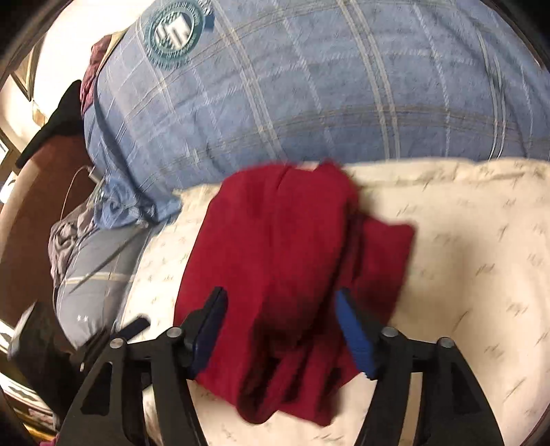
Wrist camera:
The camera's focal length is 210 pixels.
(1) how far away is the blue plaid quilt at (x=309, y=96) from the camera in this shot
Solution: roughly 21.3 centimeters
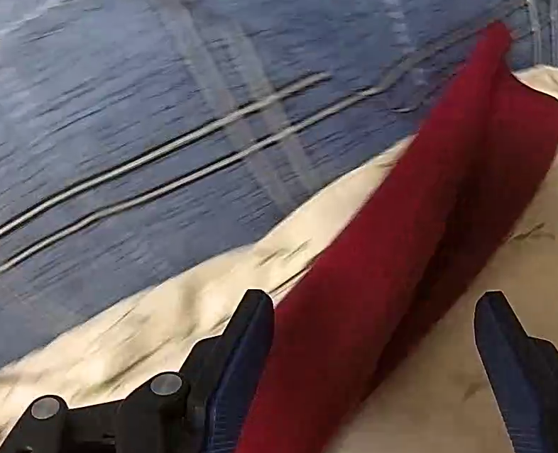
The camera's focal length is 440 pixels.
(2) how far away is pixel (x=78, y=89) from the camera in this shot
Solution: roughly 14.3 centimeters
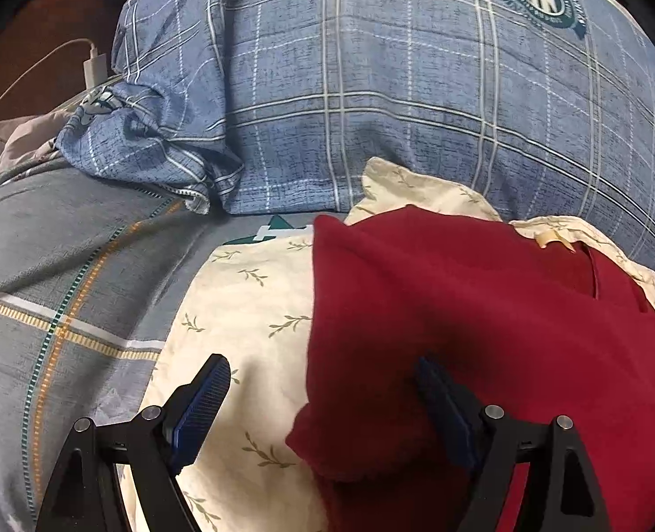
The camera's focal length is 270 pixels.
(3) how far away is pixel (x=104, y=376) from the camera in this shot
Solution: roughly 13.7 centimeters
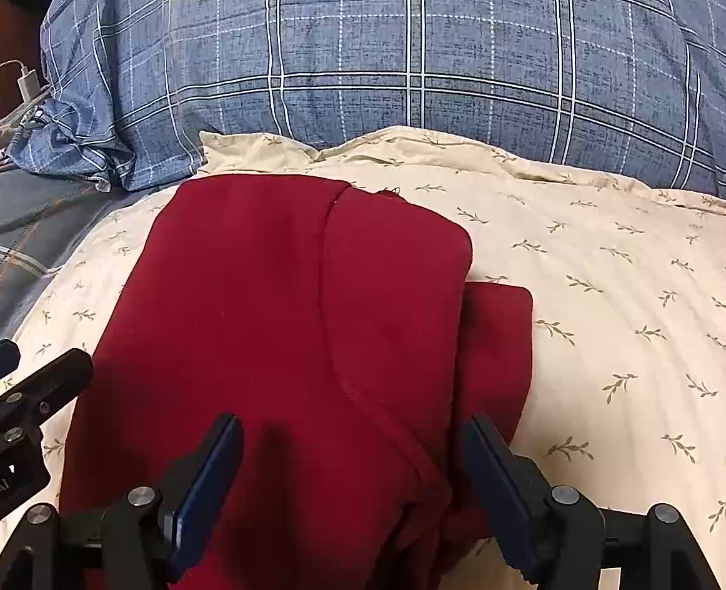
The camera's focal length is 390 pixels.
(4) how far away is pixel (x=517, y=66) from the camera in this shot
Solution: roughly 31.5 centimeters
